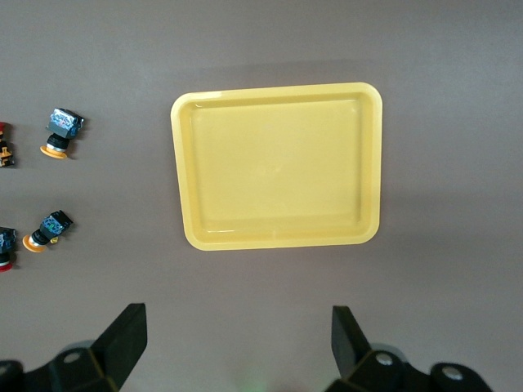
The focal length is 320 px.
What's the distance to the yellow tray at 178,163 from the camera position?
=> 0.524 m
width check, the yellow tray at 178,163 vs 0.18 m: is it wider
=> yep
